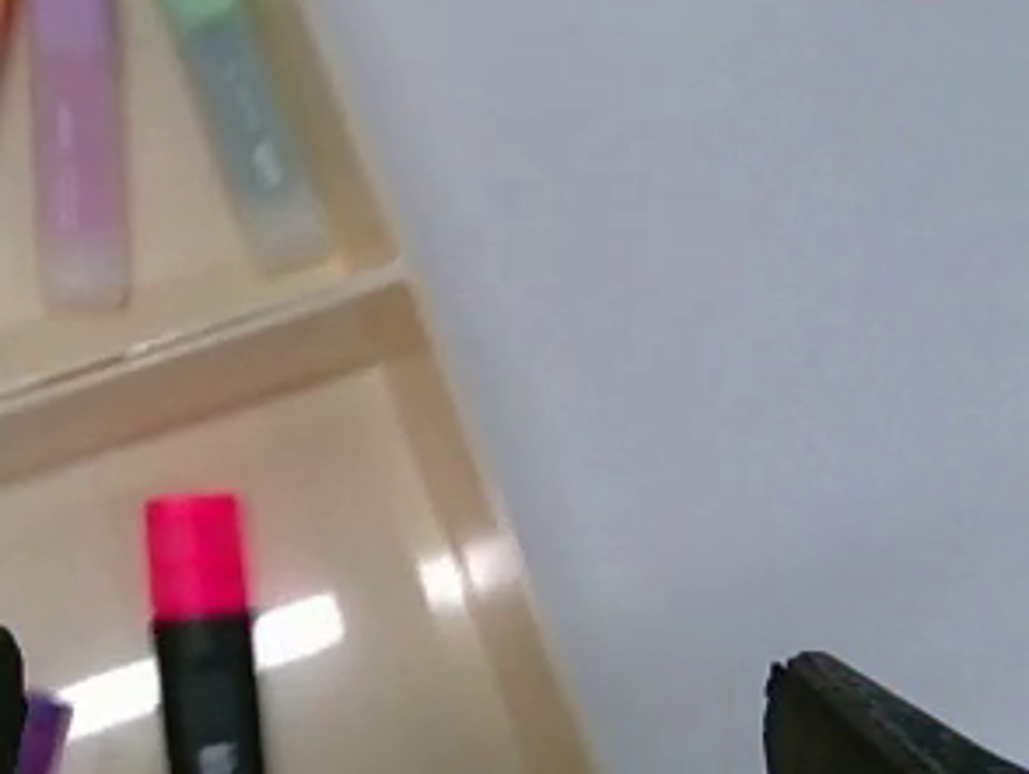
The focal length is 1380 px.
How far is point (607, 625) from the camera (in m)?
0.395
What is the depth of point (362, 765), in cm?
37.7
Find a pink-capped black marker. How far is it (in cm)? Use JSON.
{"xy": [197, 551], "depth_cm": 36.3}
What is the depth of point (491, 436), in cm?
39.9
